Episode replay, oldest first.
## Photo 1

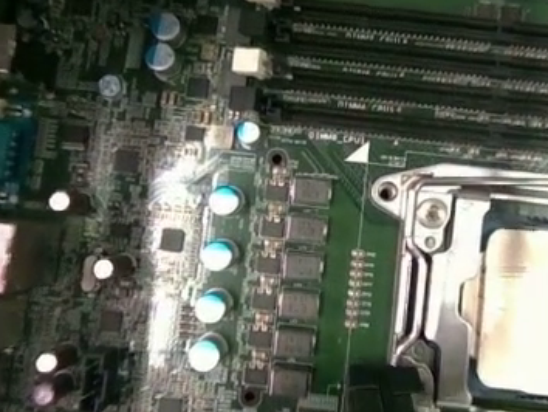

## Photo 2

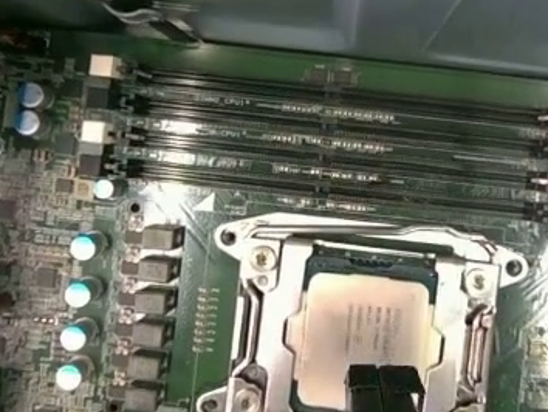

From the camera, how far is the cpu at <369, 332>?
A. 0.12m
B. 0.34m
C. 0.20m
C

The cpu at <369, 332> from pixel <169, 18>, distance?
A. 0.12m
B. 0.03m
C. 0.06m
A

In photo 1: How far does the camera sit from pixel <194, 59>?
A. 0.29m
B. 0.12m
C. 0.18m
C

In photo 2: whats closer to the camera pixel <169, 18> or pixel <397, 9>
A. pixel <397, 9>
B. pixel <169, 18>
A

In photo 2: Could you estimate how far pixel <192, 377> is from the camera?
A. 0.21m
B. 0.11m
A

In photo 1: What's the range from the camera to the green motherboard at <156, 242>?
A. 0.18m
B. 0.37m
A

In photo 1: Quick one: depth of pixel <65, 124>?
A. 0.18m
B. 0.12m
A

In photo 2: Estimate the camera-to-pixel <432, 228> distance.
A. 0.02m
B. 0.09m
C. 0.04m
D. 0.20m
D

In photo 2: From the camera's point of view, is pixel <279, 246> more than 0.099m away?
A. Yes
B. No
A

